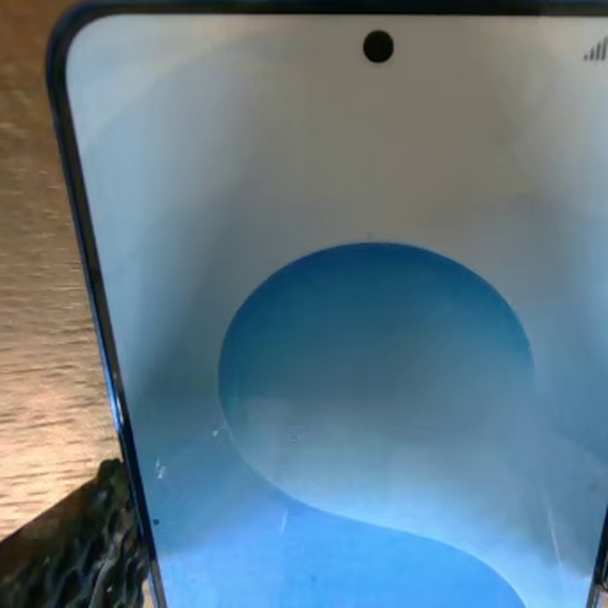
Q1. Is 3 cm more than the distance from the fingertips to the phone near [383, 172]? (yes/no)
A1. No.

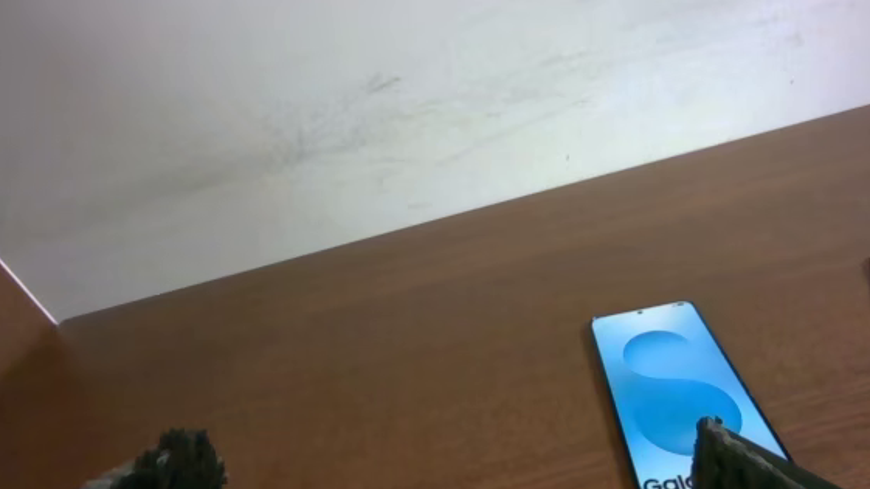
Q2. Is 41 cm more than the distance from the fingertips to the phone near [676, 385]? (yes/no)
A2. Yes.

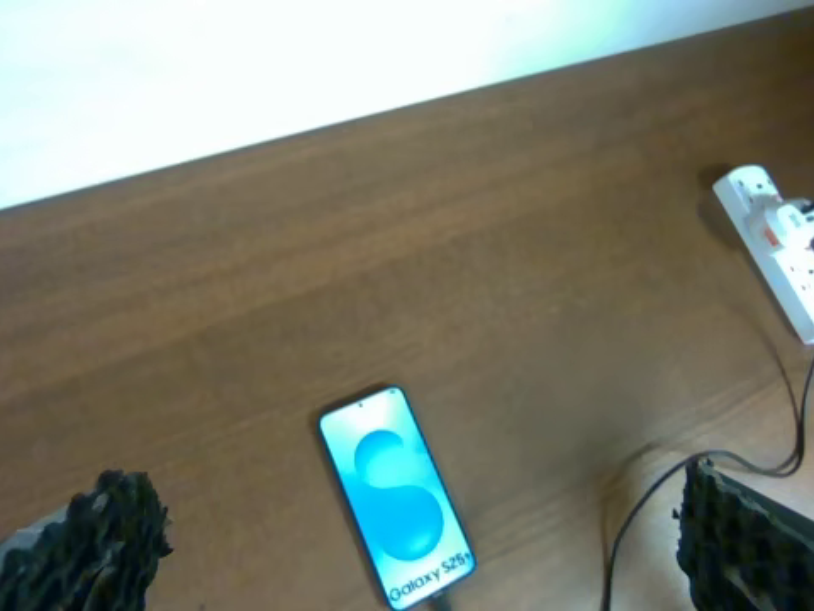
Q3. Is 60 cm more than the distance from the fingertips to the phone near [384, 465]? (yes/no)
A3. Yes.

